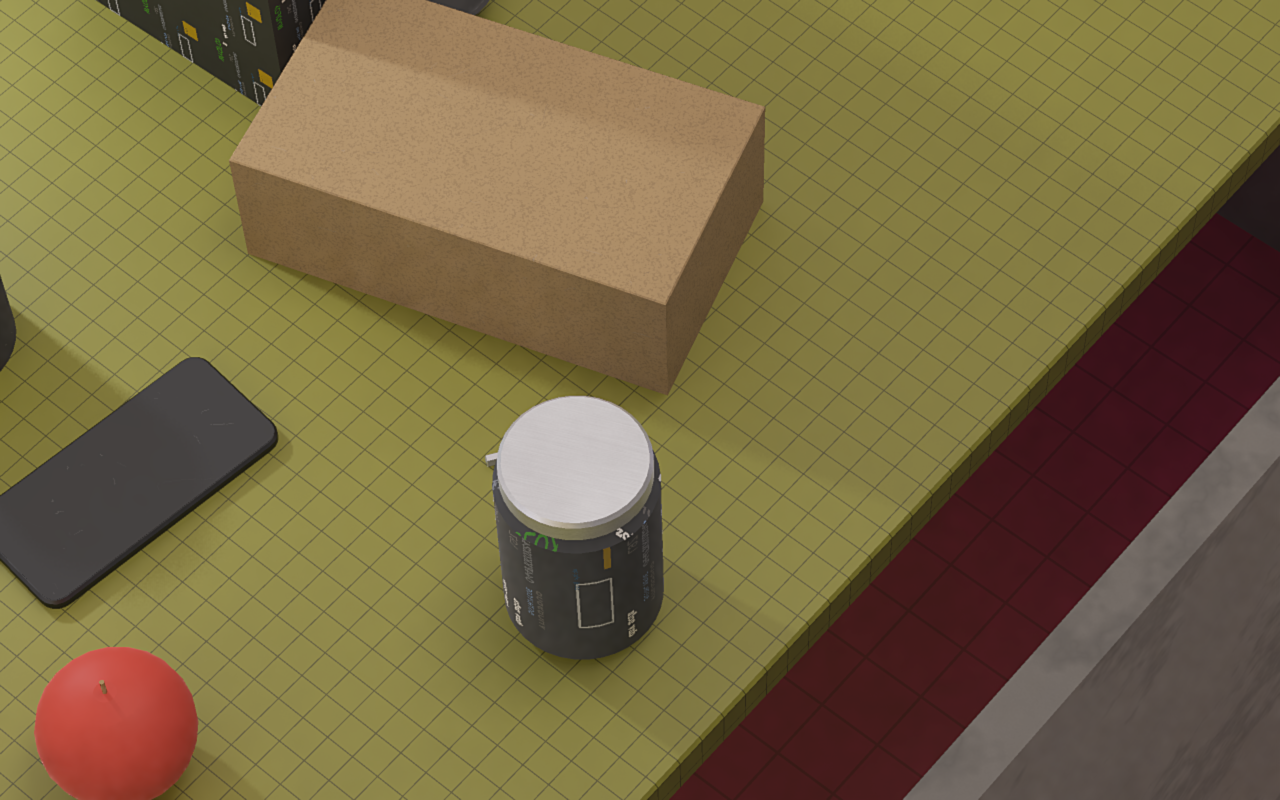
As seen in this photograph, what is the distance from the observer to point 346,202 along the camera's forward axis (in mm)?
1762

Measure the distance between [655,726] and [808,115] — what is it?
0.406 metres

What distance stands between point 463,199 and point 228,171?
0.189 meters

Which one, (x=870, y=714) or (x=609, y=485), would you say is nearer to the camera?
(x=609, y=485)

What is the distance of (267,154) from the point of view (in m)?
1.776

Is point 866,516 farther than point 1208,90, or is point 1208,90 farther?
point 1208,90

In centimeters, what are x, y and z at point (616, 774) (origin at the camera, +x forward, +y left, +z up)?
(166.5, 1.2, -19.0)

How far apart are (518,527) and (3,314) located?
1.167 ft

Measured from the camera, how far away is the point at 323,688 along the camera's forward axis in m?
1.695

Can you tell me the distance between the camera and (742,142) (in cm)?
177.5

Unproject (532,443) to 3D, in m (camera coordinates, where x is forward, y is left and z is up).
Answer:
(1.616, 0.053, -0.021)

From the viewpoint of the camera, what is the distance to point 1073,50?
1.917 metres

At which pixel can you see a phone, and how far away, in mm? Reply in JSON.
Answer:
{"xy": [129, 480], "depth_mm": 1758}

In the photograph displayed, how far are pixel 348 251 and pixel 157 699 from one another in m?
0.305

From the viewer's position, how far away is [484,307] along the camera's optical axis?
179.2 centimetres

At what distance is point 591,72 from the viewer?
180.3 cm

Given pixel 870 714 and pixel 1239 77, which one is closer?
pixel 1239 77

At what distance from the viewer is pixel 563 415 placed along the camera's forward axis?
1625 millimetres
